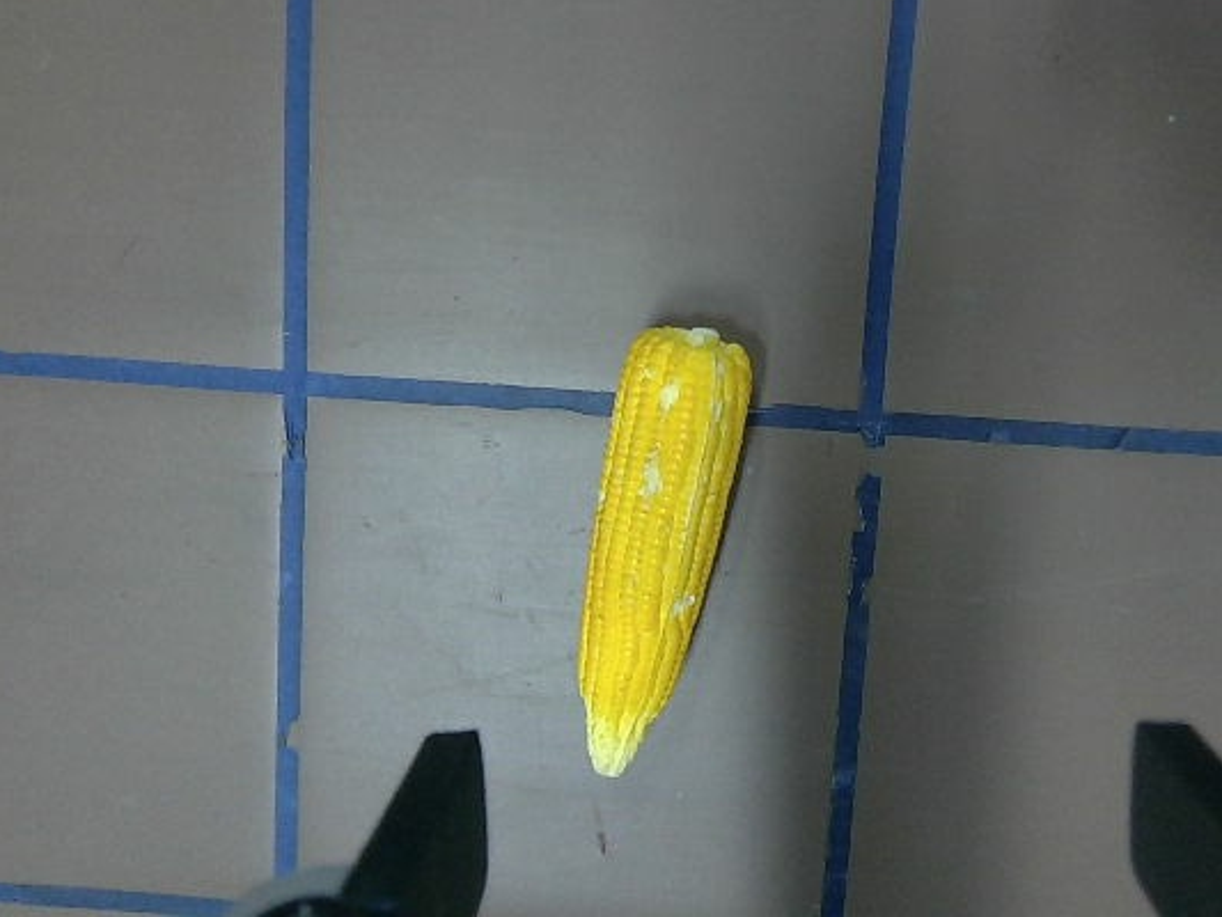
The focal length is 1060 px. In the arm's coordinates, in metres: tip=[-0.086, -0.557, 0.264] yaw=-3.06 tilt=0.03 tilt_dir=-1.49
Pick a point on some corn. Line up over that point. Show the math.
Corn: pixel (682, 400)
Spot straight below the gripper: (752, 448)
Offset right in the image ≈ -0.027 m
Offset up in the image ≈ 0.027 m
Image right, in the arm's axes = (cos(yaw), sin(yaw)) = (cos(-3.06), sin(-3.06)) = (-0.997, -0.082)
Image up, in the arm's axes = (-sin(yaw), cos(yaw)) = (0.082, -0.997)
Move = offset right · image right + offset up · image up = -0.027 · (-0.997, -0.082) + 0.027 · (0.082, -0.997) = (0.029, -0.025) m
Goal = tip + move = (-0.086, -0.557) + (0.029, -0.025) = (-0.057, -0.582) m
Distance to move = √(0.029² + (-0.025)²) = 0.038 m
Lined up before the move (within 0.02 m)? 0.038 ≥ 0.02, so no
